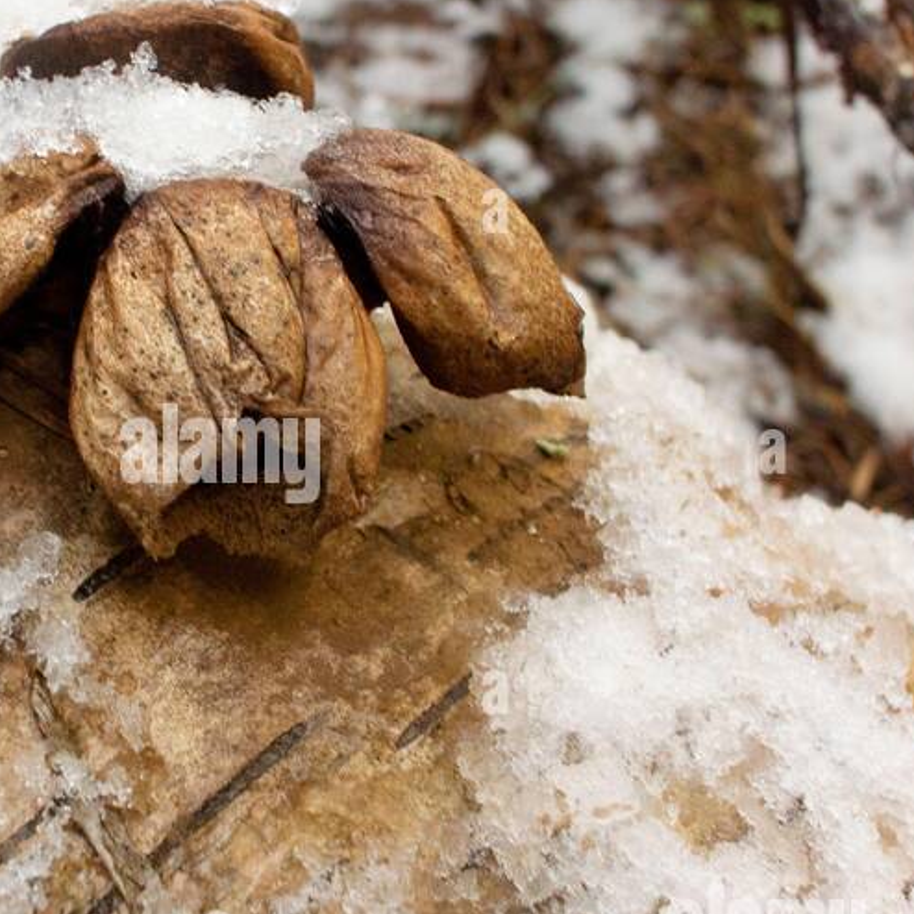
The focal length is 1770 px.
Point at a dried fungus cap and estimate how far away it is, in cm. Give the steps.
Position in the image: (226, 361)
Opposite edges: (193, 178), (259, 550)
Size in pixels = sqrt((259 - 193)^2 + (550 - 178)^2) = 378 px
Real size: about 4.2 cm
Distance = focal length * real size / size in pixels = 1770 * 4.2 / 378 = 19.7 cm
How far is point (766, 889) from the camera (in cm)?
20.0
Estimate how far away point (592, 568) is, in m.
0.22
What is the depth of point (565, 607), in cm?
21.9
